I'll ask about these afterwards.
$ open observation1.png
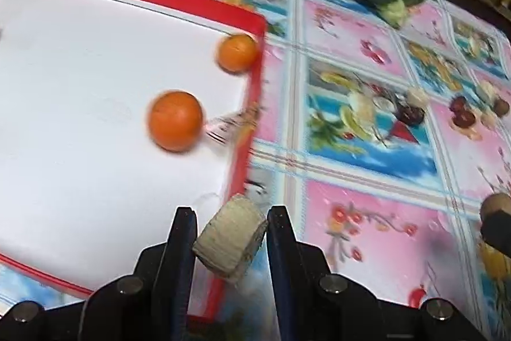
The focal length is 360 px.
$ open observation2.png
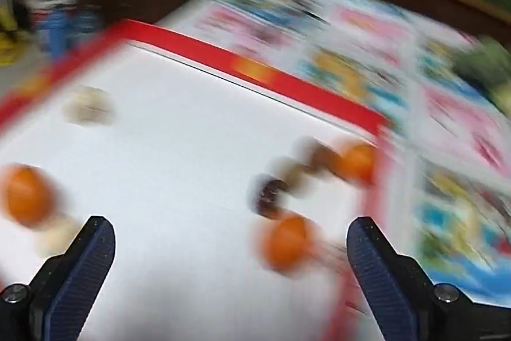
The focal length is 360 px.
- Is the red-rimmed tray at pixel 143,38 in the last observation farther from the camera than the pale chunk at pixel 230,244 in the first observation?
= yes
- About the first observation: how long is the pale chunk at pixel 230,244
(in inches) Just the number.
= 1.0
